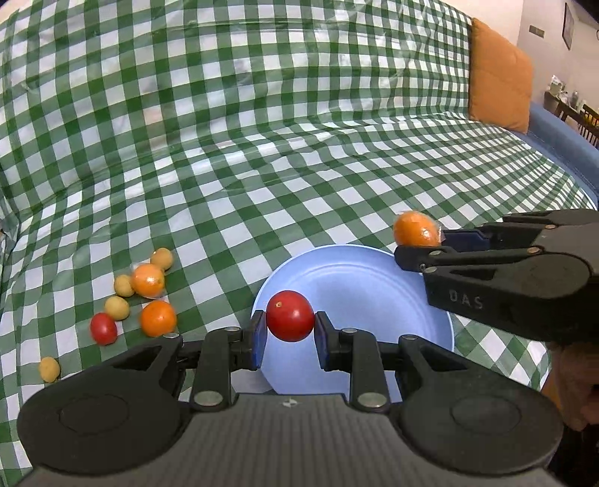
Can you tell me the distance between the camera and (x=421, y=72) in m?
0.626

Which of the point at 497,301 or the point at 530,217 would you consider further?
the point at 530,217

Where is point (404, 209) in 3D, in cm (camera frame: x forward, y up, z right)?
(41.1, 6.6, 17.6)

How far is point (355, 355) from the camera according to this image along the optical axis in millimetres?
84

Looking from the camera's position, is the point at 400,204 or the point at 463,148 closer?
the point at 400,204

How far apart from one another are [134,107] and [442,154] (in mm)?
658

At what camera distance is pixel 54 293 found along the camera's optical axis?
25.8cm

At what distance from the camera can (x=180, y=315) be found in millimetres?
275

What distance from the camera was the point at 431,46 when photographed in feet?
1.974

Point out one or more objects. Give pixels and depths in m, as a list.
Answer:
- blue plate [367, 285]: 0.303 m
- red tomato [289, 315]: 0.146 m
- orange cushion [500, 86]: 0.713 m

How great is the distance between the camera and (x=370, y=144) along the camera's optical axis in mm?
541

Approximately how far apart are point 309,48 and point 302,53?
1.9 centimetres

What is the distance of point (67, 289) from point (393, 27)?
0.879m

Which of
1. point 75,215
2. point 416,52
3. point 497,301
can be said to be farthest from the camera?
point 416,52

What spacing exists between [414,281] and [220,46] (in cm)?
50.8

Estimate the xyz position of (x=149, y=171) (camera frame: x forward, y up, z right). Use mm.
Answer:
(433, 140, -252)

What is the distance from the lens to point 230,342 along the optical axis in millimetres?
104

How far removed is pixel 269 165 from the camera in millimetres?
452
